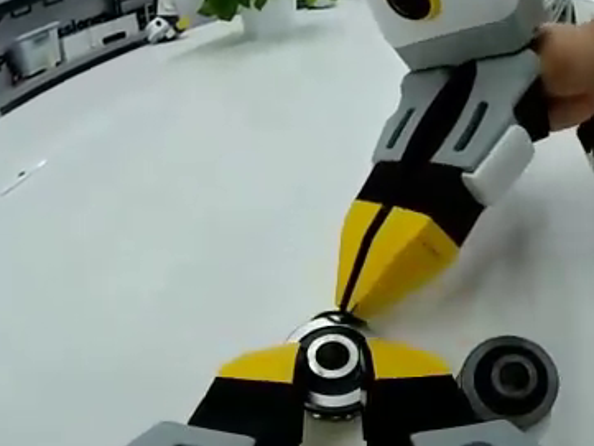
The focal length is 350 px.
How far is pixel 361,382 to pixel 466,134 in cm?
10.5
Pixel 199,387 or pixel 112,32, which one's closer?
pixel 199,387
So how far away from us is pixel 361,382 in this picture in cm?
11.6
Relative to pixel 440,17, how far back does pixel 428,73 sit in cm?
4.0
